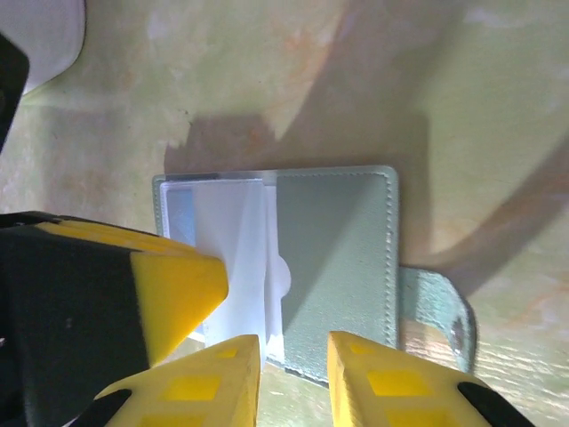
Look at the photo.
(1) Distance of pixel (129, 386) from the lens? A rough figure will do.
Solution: 0.06 m
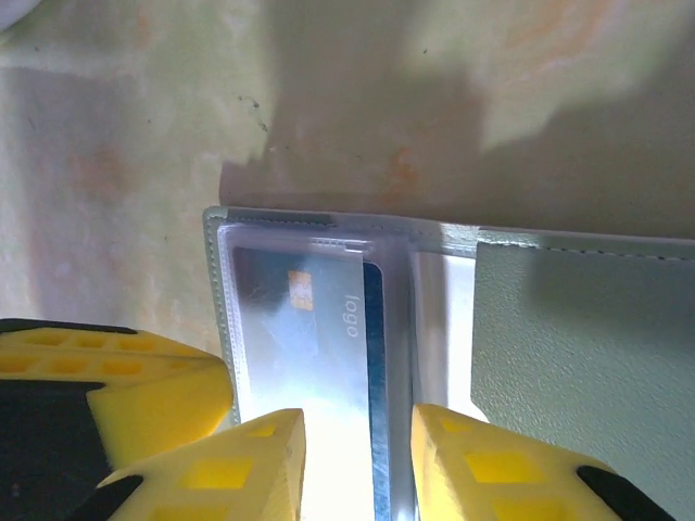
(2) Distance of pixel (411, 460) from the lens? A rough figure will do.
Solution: 0.12 m
